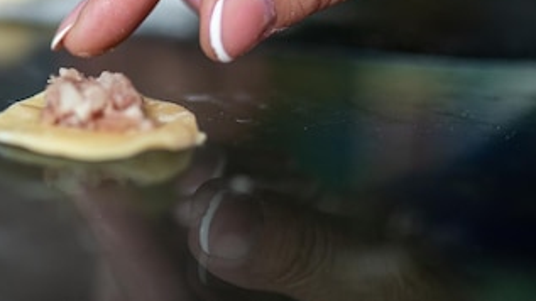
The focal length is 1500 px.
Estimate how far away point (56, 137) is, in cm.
34.9
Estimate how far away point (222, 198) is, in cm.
32.9
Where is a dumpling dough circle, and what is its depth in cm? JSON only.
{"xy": [92, 141], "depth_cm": 34.7}
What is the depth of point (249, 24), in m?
0.339
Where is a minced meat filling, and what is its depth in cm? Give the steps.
Pixel: (95, 102)
Edges: (46, 95), (153, 122)
Size in pixels = √((153 − 46)² + (122 − 95)²) = 110 px
Real size ≈ 2.6 cm
Distance from the camera = focal length × real size / size in pixels = 1500 × 2.6 / 110 = 35.5 cm
